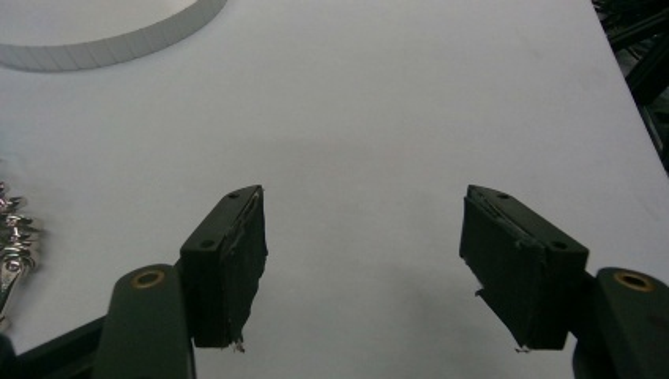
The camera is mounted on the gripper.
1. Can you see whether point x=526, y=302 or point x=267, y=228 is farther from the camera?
Seen from the camera, of point x=526, y=302 and point x=267, y=228 the further one is point x=267, y=228.
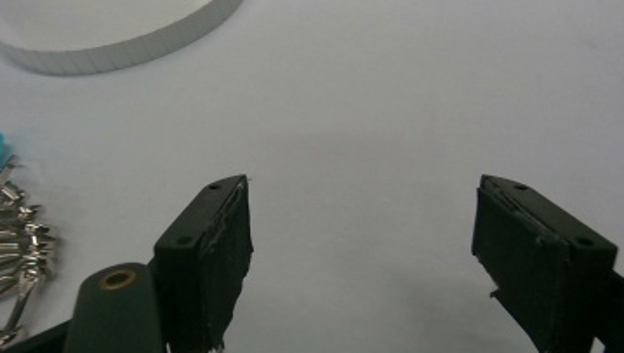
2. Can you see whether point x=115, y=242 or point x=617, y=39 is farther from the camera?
Seen from the camera, of point x=115, y=242 and point x=617, y=39 the further one is point x=617, y=39.
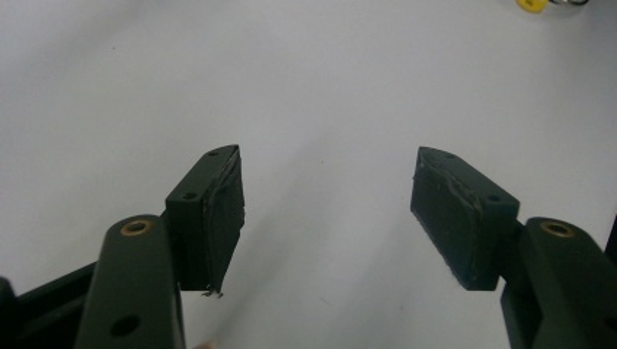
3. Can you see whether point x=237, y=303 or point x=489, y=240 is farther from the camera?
Seen from the camera, of point x=237, y=303 and point x=489, y=240 the further one is point x=237, y=303.
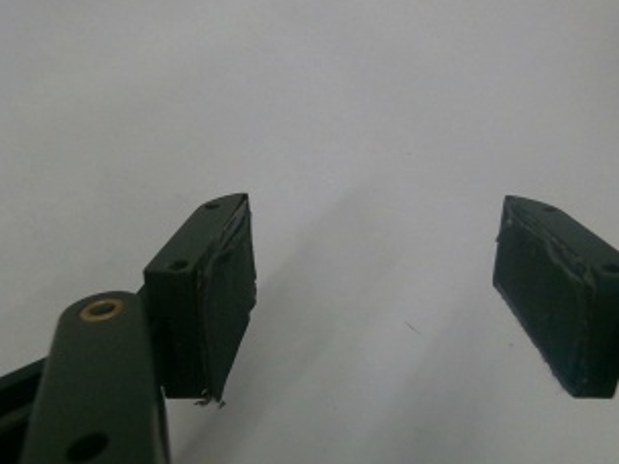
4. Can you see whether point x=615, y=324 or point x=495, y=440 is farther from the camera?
Seen from the camera, of point x=615, y=324 and point x=495, y=440 the further one is point x=495, y=440.
